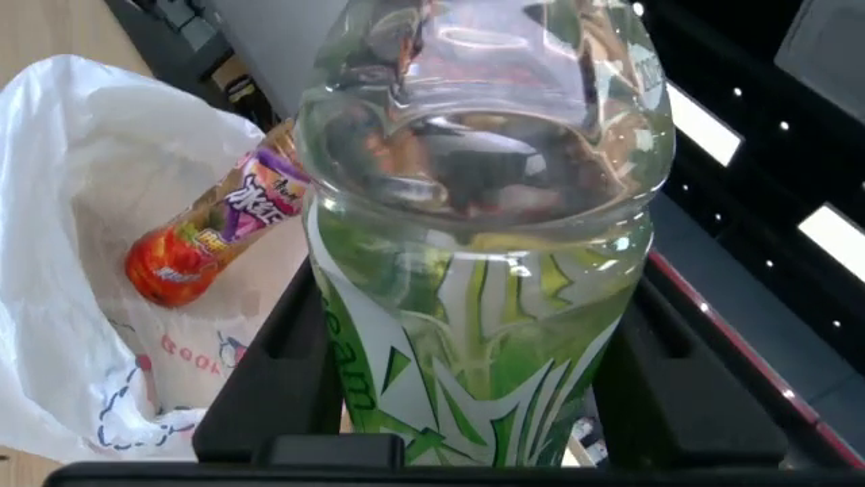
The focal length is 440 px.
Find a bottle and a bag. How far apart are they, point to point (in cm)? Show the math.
Bottle: pixel (181, 254), depth ≈ 35.1 cm
Bag: pixel (118, 146), depth ≈ 32.9 cm
Offset across the image ≈ 9.0 cm
Depth offset = 35.1 - 32.9 = 2.2 cm
Distance = √(offset across the image² + depth offset²) = √(9.0² + 2.2²) = 9.3 cm
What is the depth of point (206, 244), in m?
0.351
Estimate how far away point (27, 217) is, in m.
0.243
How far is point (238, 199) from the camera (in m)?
0.341
